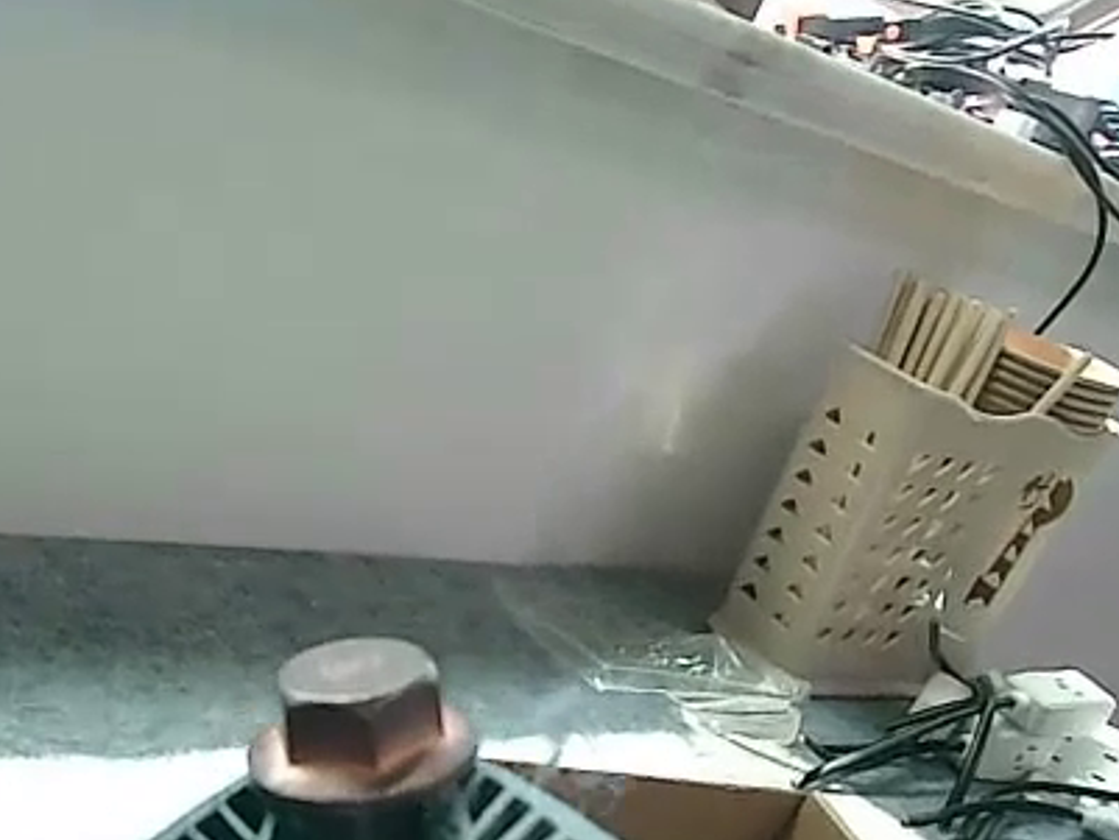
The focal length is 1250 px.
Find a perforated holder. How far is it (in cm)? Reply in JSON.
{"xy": [913, 498], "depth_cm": 57.6}
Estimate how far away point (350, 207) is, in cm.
48.0
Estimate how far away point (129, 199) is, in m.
0.446
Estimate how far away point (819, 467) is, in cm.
61.6
